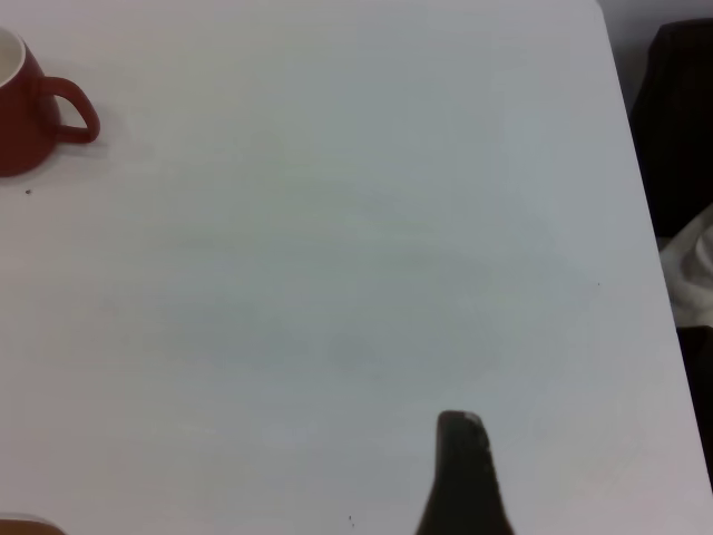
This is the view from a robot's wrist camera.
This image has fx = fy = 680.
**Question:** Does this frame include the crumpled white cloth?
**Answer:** Yes.

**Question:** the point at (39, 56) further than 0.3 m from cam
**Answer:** Yes.

